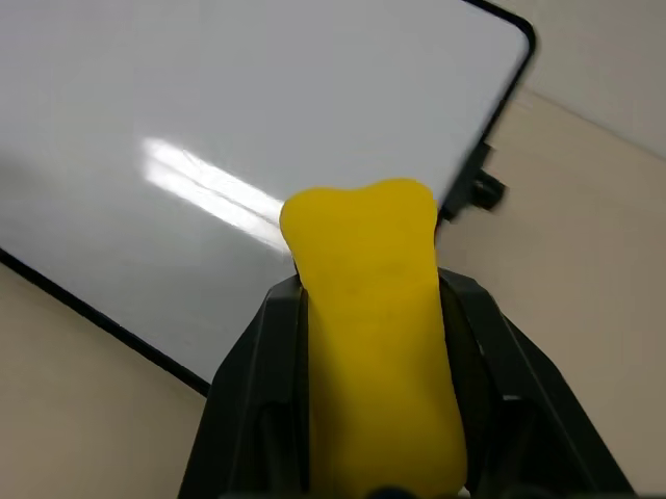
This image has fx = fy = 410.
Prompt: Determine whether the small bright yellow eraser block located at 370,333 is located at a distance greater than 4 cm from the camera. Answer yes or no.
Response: yes

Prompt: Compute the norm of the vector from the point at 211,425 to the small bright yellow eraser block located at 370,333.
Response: 3.5 cm

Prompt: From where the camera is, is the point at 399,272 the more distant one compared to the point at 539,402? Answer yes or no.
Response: yes

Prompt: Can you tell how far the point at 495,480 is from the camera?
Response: 6.5 cm

